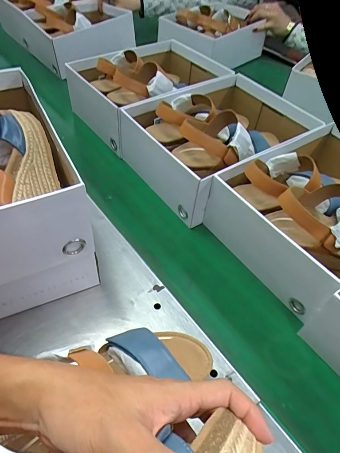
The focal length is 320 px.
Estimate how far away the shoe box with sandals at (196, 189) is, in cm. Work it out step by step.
Edge pixels: (156, 195), (278, 95)
True size ≈ 30.6 cm
Apparent size = sqrt((278 - 156)^2 + (195 - 95)^2) = 158 px
Distance from the camera = focal length * true size / apparent size = 320 * 30.6 / 158 = 62.0 cm
